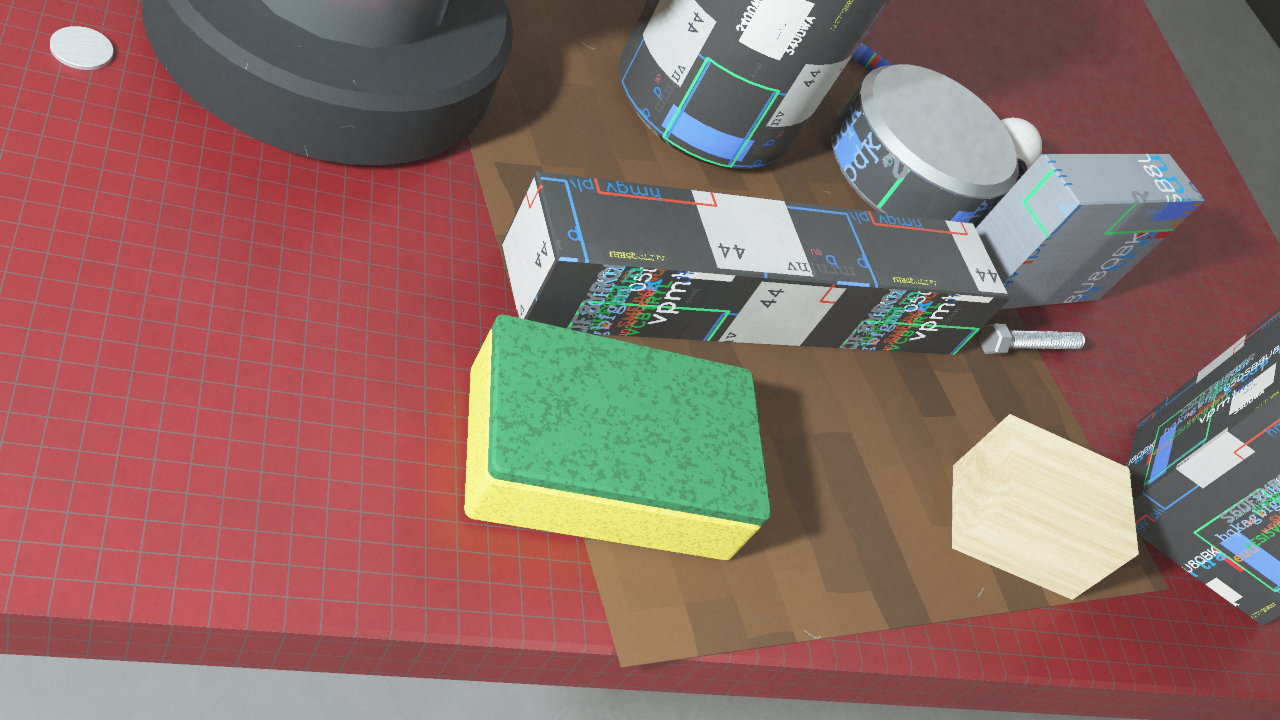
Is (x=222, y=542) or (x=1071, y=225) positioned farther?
(x=1071, y=225)

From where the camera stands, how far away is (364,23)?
426mm

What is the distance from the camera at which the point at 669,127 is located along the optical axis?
0.515 metres

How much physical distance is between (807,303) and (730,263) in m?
0.041

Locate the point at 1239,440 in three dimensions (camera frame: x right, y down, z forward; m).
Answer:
(0.222, 0.030, 0.451)

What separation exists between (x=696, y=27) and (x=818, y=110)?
0.410 ft

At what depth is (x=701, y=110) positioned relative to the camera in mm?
504

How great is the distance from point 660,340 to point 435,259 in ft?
0.289

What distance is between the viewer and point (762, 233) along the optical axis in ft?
1.484

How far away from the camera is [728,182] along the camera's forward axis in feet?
1.735

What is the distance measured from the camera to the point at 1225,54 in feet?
9.580

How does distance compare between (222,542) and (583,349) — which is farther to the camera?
(583,349)

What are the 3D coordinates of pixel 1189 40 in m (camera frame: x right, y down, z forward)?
(1.301, -0.757, 2.884)

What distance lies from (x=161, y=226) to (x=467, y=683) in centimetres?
89.6

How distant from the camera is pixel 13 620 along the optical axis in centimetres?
31.3

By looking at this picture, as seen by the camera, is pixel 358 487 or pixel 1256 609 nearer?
pixel 358 487

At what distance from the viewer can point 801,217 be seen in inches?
18.40
